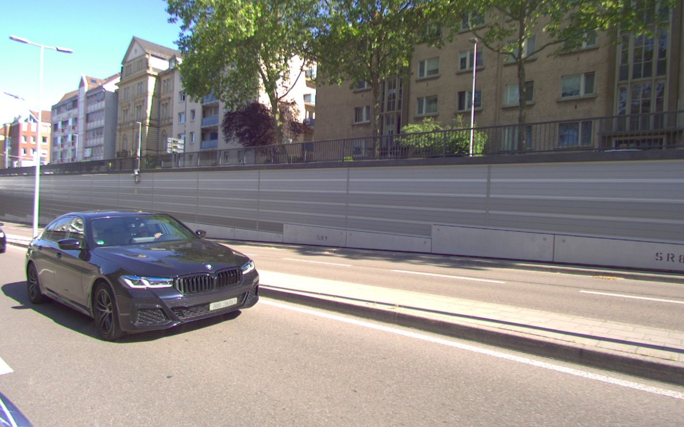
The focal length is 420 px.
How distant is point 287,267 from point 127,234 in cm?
491

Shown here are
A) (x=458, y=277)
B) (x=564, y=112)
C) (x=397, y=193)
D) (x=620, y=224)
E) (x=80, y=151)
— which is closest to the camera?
(x=458, y=277)

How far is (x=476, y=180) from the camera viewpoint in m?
13.9

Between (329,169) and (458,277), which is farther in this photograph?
(329,169)

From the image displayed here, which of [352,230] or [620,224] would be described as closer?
[620,224]

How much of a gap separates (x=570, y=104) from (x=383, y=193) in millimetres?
15432

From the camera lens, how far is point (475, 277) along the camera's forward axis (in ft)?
33.4

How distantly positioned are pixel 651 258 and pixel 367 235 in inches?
360

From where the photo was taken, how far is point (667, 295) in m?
8.00

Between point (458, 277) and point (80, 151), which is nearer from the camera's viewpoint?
point (458, 277)

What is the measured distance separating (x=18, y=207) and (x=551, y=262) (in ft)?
212

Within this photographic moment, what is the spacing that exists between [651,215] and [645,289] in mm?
2920

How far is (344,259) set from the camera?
14684mm

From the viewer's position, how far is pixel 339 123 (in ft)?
120

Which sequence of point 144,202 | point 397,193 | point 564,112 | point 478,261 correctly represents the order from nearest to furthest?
point 478,261
point 397,193
point 564,112
point 144,202

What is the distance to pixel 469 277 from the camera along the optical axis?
402 inches

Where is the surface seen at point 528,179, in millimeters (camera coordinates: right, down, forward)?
(5720, -1029, 12853)

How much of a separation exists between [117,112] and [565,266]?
75723 millimetres

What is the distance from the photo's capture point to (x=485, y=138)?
28078 millimetres

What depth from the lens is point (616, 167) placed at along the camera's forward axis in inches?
448

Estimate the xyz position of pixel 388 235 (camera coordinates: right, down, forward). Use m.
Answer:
(1.80, 0.82, 16.23)

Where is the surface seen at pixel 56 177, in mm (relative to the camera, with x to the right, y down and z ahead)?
(-30236, -3697, 43585)

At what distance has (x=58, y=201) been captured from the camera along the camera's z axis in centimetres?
4325
